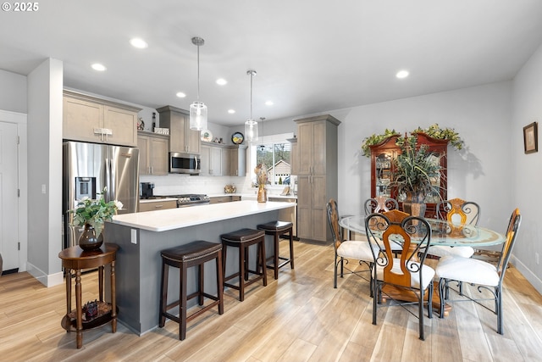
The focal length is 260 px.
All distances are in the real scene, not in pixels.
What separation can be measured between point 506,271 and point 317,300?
277 centimetres

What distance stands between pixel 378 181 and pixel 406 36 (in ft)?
8.32

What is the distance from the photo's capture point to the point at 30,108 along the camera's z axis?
3.55 m

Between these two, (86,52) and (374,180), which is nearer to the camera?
(86,52)

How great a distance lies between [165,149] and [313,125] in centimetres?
295

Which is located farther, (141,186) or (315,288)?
(141,186)

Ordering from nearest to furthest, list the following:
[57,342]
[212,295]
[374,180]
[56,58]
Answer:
1. [57,342]
2. [212,295]
3. [56,58]
4. [374,180]

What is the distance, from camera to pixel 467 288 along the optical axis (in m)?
2.96

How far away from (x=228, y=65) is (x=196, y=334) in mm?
3000

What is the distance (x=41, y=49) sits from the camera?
2.94 meters

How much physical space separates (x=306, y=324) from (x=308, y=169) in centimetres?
326

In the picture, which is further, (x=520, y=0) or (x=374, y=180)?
(x=374, y=180)

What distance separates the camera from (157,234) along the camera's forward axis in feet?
7.30

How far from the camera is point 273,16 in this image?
2371 mm

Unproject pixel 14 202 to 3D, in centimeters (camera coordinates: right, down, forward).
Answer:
(-348, 29, 356)

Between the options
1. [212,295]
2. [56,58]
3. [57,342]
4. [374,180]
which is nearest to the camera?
[57,342]

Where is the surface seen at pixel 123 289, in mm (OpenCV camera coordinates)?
(-1264, 927, 2238)

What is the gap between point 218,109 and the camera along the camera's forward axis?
5.45 meters

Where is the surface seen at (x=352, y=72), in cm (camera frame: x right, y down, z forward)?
(112, -149, 360)

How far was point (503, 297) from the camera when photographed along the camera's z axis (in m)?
2.75

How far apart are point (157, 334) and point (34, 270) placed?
2.58 meters

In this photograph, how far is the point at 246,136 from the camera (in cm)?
350

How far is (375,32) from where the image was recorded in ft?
8.63
